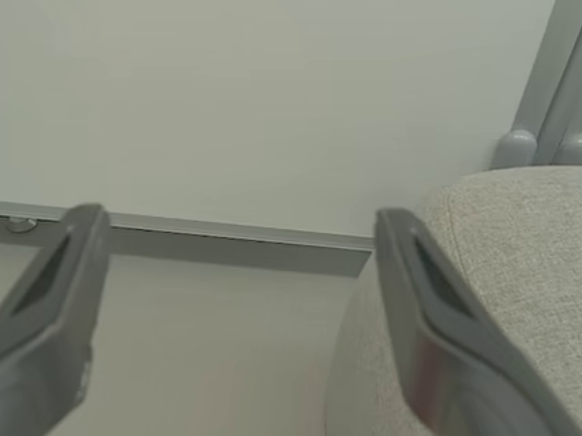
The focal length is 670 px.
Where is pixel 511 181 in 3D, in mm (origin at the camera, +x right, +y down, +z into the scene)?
(137, -23, 434)

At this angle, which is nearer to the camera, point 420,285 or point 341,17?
point 420,285

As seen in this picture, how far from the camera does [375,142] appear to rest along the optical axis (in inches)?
28.54

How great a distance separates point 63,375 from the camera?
8.4 centimetres

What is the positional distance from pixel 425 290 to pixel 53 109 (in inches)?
26.23

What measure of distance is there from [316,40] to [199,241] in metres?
0.331

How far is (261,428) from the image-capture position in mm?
657

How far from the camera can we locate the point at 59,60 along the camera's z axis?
2.148 feet

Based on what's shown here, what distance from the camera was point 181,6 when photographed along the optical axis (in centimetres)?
62.8

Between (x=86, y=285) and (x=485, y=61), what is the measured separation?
64.2cm

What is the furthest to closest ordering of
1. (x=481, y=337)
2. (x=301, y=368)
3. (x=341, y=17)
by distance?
(x=301, y=368) → (x=341, y=17) → (x=481, y=337)

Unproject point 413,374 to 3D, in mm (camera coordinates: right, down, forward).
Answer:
(16, 20, 91)

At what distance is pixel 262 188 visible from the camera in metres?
0.756

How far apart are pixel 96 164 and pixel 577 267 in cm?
52.7

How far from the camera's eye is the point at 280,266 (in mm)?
854

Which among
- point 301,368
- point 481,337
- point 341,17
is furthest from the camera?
point 301,368

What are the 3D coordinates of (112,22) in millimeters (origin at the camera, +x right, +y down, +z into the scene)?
(-175, -193, 633)

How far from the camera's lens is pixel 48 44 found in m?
0.643

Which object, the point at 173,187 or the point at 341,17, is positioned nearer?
the point at 341,17

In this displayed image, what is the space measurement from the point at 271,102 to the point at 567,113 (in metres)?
0.302

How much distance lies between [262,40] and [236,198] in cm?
19.2

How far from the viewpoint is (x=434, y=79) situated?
2.246ft

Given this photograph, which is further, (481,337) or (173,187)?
(173,187)
